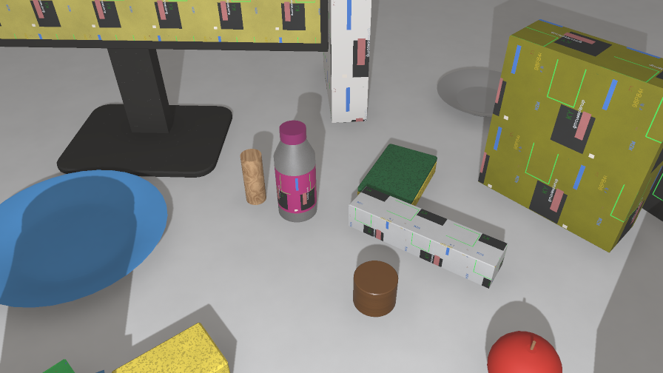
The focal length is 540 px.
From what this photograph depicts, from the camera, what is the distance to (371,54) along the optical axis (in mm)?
1000

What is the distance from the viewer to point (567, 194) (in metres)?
0.62

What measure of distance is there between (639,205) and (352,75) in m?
0.40

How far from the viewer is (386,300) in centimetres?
53.7

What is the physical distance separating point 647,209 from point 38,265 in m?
0.72

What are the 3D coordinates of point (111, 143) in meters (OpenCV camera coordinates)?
(-0.315, -0.061, 0.770)

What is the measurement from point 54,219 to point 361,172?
391mm

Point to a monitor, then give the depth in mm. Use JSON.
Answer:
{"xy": [139, 74], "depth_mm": 729}

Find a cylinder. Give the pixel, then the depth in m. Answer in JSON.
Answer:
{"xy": [253, 176], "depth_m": 0.653}

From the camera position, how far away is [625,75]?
0.51 m

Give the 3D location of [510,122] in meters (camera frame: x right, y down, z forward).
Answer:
(0.211, -0.075, 0.633)

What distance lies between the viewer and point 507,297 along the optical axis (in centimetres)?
56.8

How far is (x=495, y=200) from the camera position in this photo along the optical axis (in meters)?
0.69

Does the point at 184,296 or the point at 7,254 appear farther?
the point at 7,254

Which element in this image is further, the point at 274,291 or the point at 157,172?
the point at 157,172

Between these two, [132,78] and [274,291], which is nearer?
[274,291]

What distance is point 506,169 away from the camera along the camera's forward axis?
67.0 cm

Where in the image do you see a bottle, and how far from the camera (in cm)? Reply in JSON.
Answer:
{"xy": [295, 173], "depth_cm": 60.9}

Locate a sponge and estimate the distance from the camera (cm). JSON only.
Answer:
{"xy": [401, 173], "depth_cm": 68.8}

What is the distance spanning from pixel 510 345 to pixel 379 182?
0.891 feet

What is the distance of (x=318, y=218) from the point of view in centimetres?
66.3
